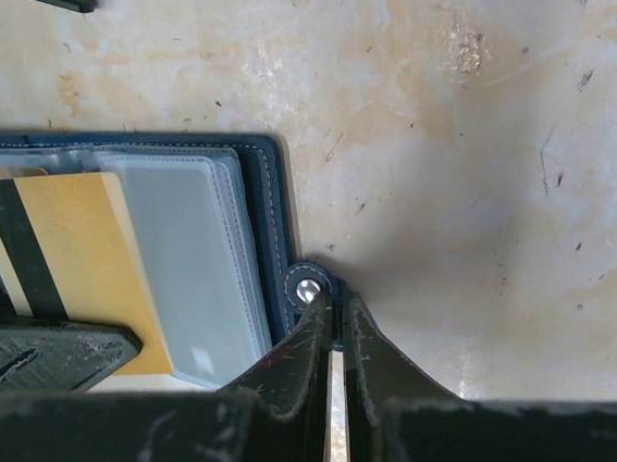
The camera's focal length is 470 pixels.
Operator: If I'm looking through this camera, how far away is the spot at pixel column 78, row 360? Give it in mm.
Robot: approximately 188 millimeters
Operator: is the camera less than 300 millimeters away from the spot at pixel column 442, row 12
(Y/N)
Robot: Y
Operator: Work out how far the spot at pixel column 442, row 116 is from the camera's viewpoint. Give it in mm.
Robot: approximately 116 millimeters
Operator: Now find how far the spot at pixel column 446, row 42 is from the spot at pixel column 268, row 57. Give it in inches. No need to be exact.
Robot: approximately 2 inches
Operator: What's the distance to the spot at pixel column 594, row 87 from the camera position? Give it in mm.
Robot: approximately 99 millimeters
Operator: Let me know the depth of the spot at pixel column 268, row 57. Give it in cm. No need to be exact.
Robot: approximately 13 centimeters
